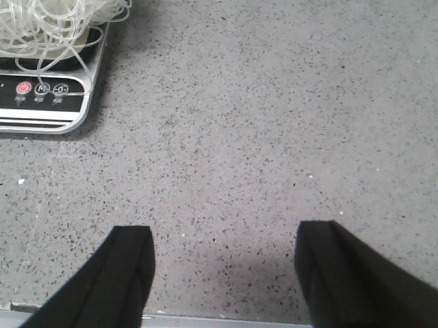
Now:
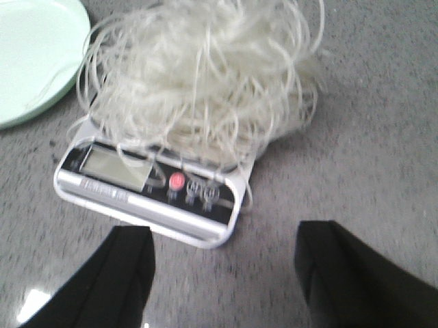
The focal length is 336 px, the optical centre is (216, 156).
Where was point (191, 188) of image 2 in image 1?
[39, 91]
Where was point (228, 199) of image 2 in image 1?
[77, 91]
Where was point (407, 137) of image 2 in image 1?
[242, 22]
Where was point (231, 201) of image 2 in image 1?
[81, 92]
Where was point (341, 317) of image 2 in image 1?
on the gripper
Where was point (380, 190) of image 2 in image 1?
[224, 64]
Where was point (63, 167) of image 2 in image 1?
out of view
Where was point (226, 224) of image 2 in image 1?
[78, 111]
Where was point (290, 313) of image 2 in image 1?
[156, 172]
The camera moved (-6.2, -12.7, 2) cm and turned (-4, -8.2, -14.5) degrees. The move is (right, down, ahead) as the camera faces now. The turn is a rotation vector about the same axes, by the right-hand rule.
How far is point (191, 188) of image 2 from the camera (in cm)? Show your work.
In image 1: (39, 91)
Lens distortion: small
With the camera's turn undone = (39, 91) rotated by (4, 8.2, 14.5) degrees = (117, 36)
Shift in y = 36 − 188 = -152 px
Pixels from centre = 36 − 156 = -120 px
Depth = (focal length × move down − pixels from centre × move ahead) ÷ shift = (336 × (-12.7) − (-120) × 2) ÷ (-152) = (-4267.2 − (-240)) ÷ (-152) = -4027.2 ÷ (-152) = 26.5 cm
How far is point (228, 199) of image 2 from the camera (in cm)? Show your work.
In image 1: (77, 91)
Lens distortion: small
With the camera's turn undone = (77, 91) rotated by (4, 8.2, 14.5) degrees = (151, 44)
Shift in y = 44 − 199 = -155 px
Pixels from centre = 44 − 156 = -112 px
Depth = (focal length × move down − pixels from centre × move ahead) ÷ shift = (336 × (-12.7) − (-112) × 2) ÷ (-155) = (-4267.2 − (-224)) ÷ (-155) = -4043.2 ÷ (-155) = 26.1 cm
